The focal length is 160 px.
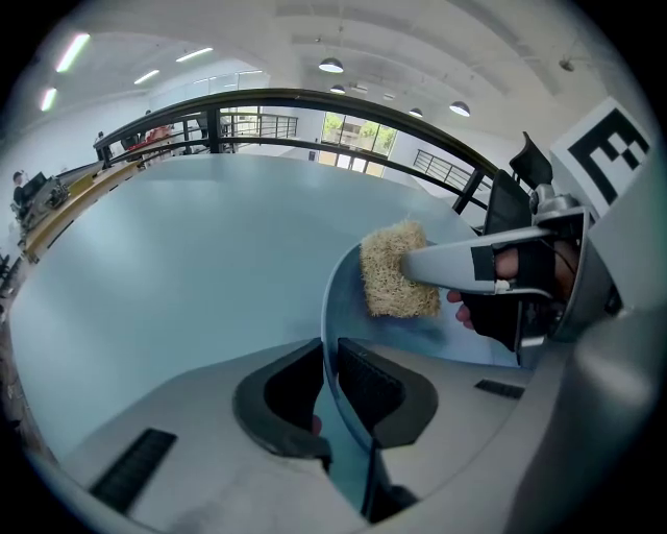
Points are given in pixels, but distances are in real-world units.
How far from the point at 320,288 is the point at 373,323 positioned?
6.4 cm

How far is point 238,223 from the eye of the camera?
0.644 ft

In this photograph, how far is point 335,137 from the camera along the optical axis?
5058 millimetres

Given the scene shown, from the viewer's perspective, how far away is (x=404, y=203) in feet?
1.236

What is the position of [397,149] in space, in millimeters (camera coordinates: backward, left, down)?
(-5052, -2646, -4282)

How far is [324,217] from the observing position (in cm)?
24.7

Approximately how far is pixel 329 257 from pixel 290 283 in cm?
5.9

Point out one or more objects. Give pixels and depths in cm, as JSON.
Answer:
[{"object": "sponge", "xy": [394, 272], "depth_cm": 13.1}]

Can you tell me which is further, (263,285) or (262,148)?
(262,148)

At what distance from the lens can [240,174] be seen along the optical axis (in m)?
0.320

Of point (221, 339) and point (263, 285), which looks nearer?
point (221, 339)

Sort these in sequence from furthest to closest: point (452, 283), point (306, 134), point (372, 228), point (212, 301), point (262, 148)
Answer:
point (306, 134), point (262, 148), point (372, 228), point (212, 301), point (452, 283)

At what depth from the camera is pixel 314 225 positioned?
0.225 meters

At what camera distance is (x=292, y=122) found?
451.7cm

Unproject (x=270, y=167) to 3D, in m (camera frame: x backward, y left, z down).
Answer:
(-0.383, 0.164, -0.257)

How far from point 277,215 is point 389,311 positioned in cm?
19.9

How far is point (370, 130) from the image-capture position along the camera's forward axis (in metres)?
4.762

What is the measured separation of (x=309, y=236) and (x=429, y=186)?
581.5 centimetres
